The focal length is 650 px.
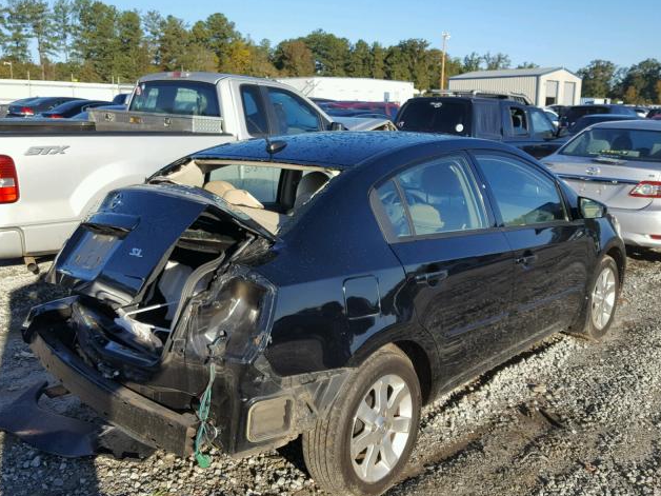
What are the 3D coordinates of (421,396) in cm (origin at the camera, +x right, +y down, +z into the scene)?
(49, 80, 351)

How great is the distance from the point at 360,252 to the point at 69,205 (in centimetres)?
353

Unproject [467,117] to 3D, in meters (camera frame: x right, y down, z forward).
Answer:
(2.27, -2.16, 10.74)

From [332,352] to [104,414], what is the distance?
110cm

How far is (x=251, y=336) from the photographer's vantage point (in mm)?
2663

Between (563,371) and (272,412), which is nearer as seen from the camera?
(272,412)

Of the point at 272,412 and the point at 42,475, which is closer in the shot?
the point at 272,412

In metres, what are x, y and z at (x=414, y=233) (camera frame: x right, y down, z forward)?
(0.44, -0.08, 3.40)

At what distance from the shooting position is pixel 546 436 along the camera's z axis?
12.7ft

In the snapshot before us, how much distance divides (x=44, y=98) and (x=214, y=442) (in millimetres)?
28035

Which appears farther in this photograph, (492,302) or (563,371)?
(563,371)

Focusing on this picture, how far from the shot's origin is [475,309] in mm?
3679

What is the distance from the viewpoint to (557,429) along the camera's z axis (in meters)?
3.98

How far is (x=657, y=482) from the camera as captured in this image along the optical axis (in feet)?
11.1

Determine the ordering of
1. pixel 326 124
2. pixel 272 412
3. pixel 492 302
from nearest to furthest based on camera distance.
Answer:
pixel 272 412, pixel 492 302, pixel 326 124

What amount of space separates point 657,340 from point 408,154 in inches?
130

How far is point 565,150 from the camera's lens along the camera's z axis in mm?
8725

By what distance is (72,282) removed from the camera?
3.29 meters

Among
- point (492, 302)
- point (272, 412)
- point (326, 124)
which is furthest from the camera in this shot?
point (326, 124)

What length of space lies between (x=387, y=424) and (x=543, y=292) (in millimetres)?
1725

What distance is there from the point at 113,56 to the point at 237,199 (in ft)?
267

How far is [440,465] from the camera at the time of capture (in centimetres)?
351

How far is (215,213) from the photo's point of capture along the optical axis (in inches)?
117
